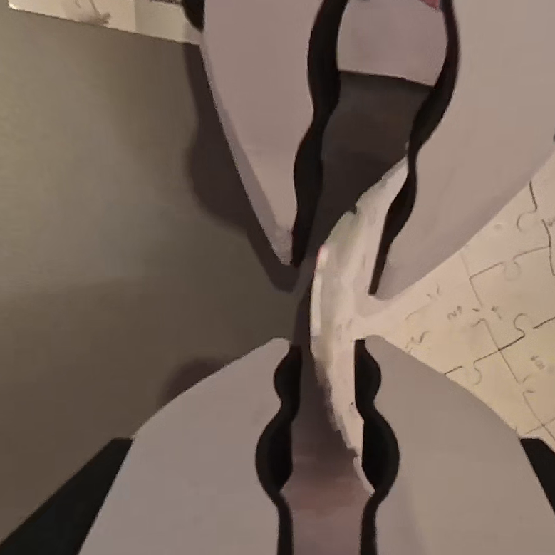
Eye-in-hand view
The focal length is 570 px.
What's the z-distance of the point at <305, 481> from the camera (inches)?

The depth is 7.2 in.

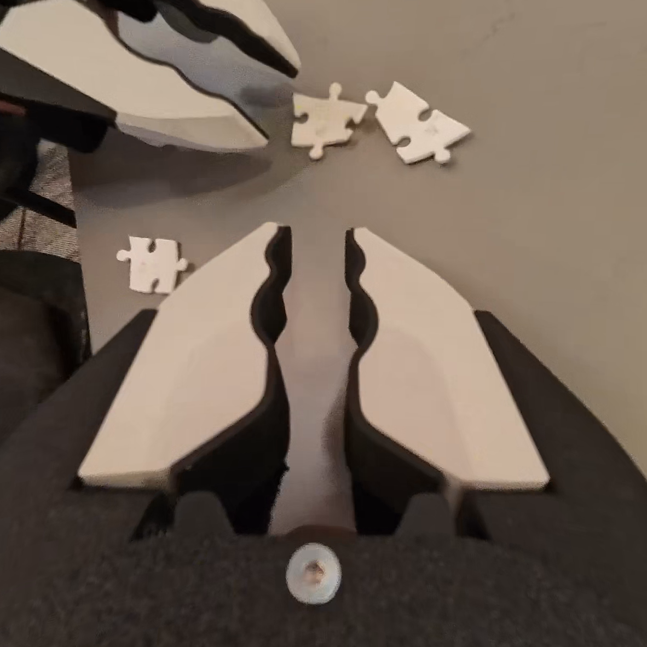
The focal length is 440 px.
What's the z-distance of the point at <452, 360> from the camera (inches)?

The depth is 3.3 in.

